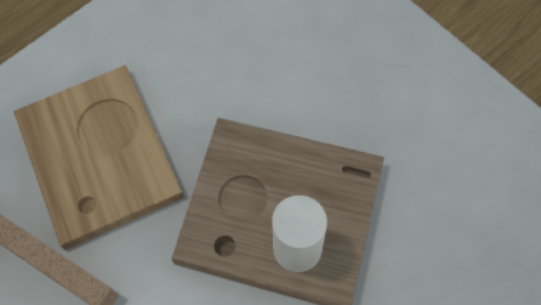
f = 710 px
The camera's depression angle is 67 degrees.
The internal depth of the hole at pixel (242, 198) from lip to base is 0.3 cm.
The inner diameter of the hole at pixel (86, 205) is 1.1 cm.
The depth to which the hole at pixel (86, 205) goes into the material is 0.5 cm.
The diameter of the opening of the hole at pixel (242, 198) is 2.9 cm.
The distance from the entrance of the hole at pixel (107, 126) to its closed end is 0.3 cm.
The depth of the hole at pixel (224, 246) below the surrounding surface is 1.0 cm.
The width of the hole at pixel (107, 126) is 3.8 cm.
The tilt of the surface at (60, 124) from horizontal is 0 degrees.
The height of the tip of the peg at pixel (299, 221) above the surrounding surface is 5.0 cm.
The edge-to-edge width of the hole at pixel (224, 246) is 1.2 cm.
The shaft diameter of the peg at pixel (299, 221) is 2.7 cm.
